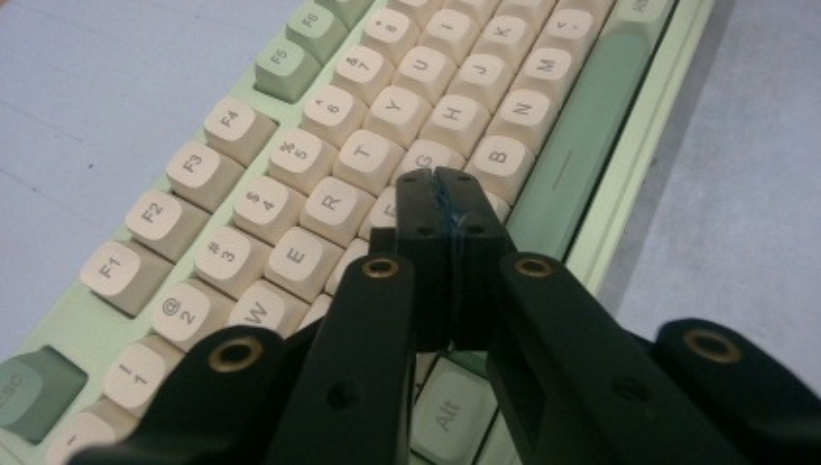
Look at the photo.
Which direction, left or right as seen in the image, should the green key seen at (285, 70) be nudged to get it farther from the spacebar? left
Suppose a robot must pull the spacebar, not push it, so it lines up with the image centre. Which side of the spacebar should the gripper hold, left or right? left
